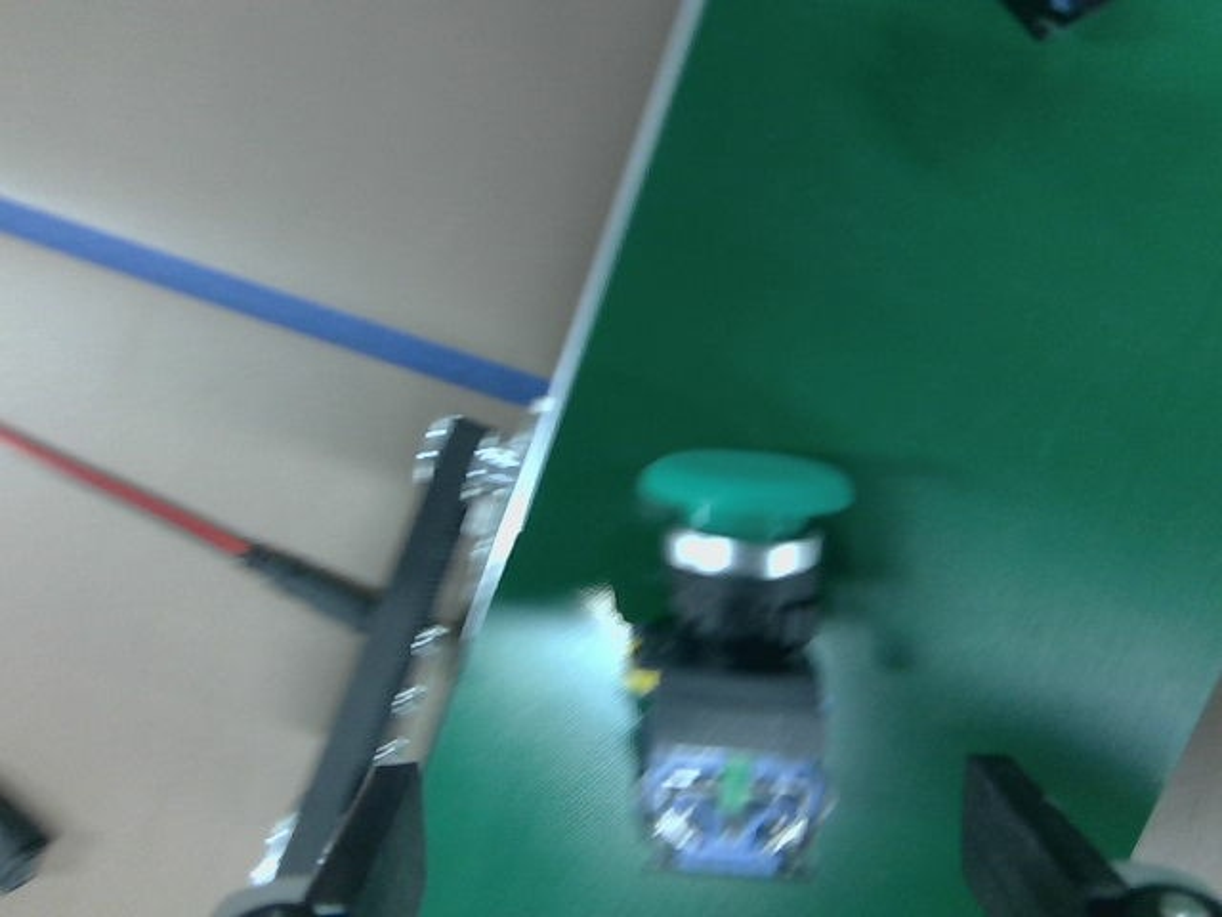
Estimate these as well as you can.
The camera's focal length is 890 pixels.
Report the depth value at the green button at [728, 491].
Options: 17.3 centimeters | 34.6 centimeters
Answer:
17.3 centimeters
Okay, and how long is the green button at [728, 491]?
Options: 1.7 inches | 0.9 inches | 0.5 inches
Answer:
1.7 inches
